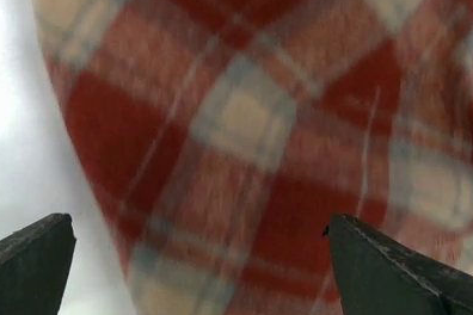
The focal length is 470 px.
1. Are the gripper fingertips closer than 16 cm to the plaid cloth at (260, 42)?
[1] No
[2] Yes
2
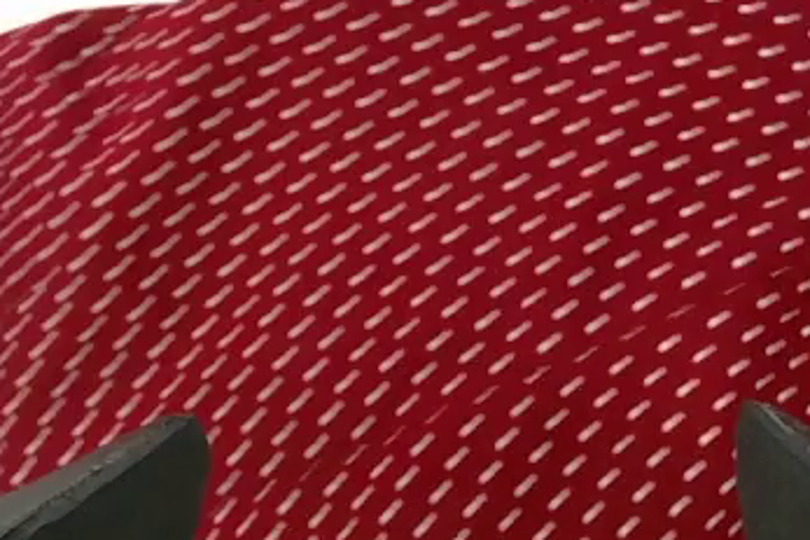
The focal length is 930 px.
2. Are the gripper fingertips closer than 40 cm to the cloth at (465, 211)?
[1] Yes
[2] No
1
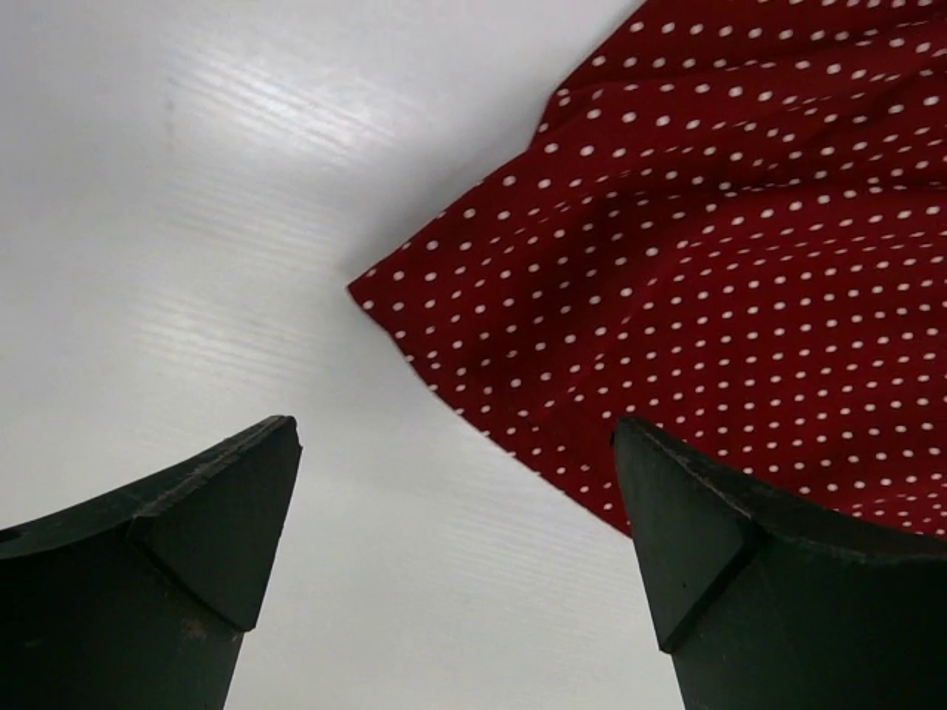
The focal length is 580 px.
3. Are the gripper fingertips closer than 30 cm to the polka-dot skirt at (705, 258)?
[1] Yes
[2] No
1
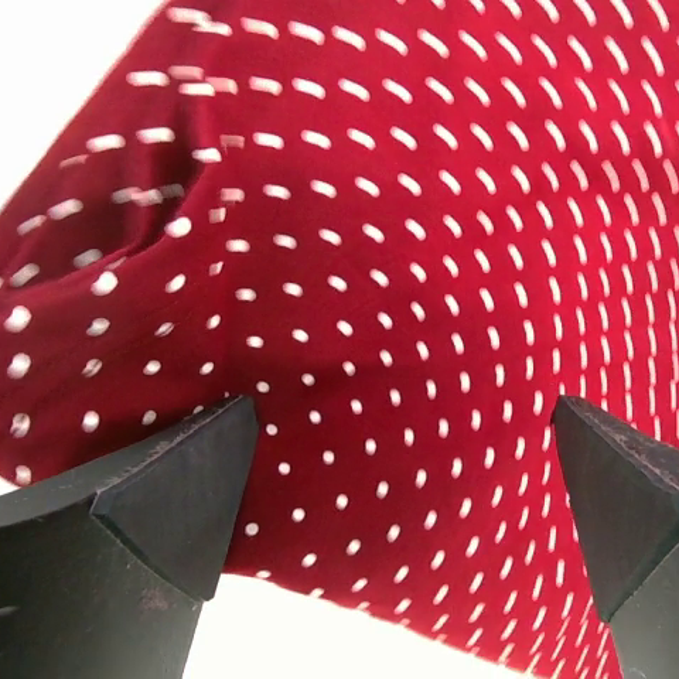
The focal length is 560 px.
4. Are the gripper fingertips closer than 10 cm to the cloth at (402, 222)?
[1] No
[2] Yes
2
